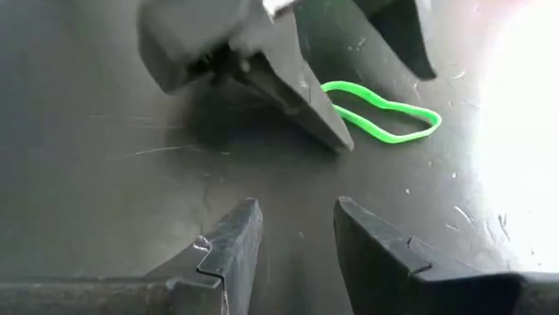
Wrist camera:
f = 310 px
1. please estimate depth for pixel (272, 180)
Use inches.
6.1in.
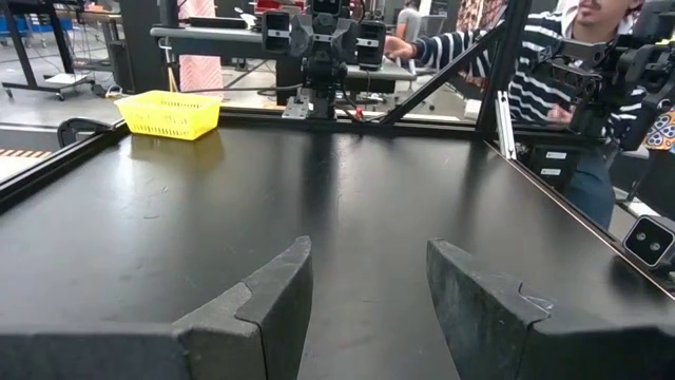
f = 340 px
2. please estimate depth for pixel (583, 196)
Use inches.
32.3in.
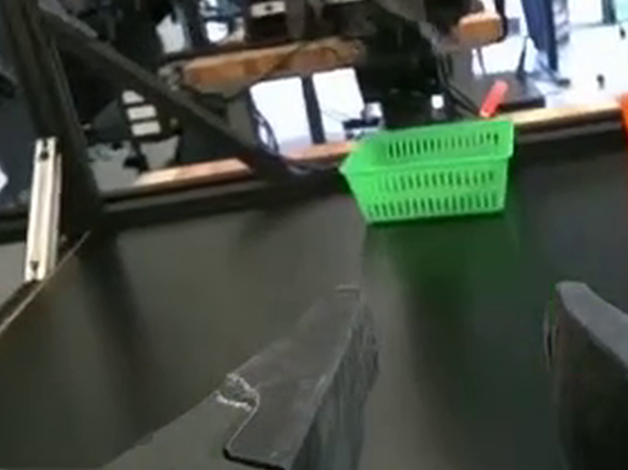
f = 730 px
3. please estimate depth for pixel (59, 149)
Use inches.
30.7in.
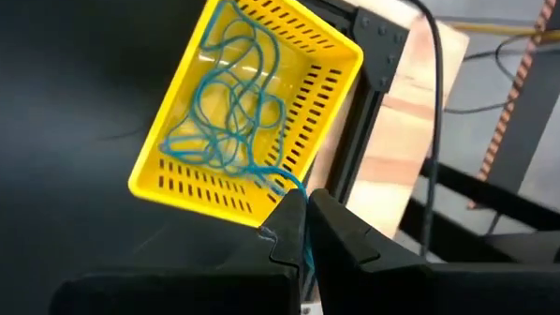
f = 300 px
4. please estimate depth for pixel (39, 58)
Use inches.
7.7in.
